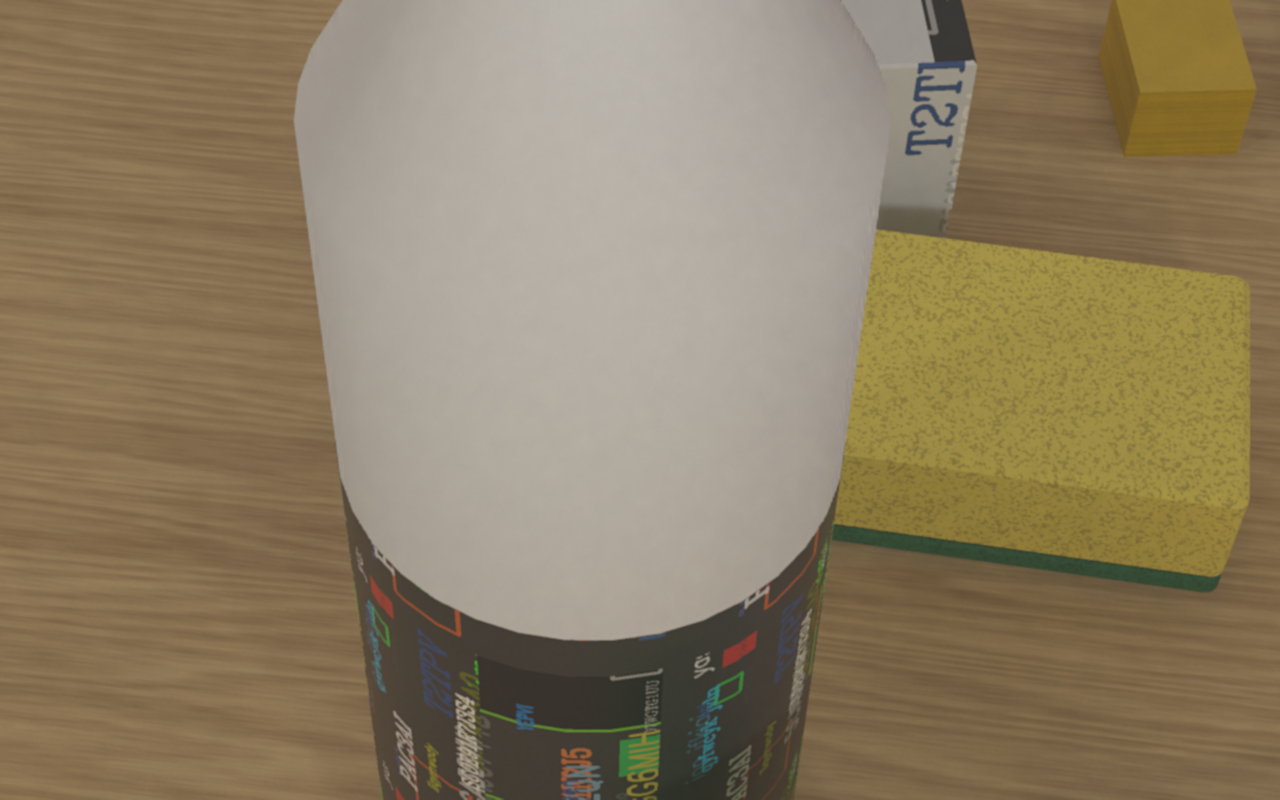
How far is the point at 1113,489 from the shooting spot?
21.94 inches

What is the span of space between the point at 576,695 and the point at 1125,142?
1.084 feet

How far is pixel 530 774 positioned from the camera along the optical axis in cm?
42.5

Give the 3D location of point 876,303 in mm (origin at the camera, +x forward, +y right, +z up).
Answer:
(589, 58, 24)

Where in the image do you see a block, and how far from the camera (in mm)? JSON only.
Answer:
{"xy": [1176, 77], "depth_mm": 658}

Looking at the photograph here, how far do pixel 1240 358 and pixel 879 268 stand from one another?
0.09 metres

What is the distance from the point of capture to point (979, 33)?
2.312 feet

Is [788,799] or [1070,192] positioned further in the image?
[1070,192]

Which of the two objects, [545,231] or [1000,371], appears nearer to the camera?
[545,231]

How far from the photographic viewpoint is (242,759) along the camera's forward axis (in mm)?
550

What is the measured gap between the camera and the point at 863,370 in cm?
57.6

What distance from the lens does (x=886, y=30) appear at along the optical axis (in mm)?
595

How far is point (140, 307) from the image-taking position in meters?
0.63

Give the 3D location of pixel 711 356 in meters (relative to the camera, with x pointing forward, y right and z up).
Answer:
(0.337, 0.010, 0.006)

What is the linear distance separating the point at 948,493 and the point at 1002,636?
0.04 m

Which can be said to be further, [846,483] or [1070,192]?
[1070,192]

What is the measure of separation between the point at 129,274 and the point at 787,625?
28.6cm

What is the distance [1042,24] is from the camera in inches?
27.86
